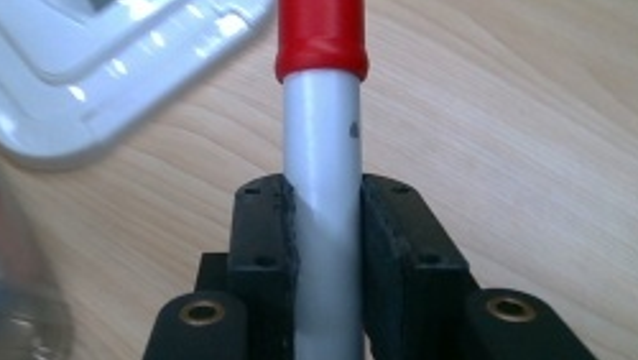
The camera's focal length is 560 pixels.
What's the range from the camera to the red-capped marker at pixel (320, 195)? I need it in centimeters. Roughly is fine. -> about 9 centimeters
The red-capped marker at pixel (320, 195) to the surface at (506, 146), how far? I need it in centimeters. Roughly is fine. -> about 19 centimeters
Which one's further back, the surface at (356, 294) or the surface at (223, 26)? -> the surface at (223, 26)
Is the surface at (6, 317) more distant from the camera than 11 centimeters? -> yes
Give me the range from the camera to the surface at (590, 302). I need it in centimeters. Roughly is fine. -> about 24 centimeters
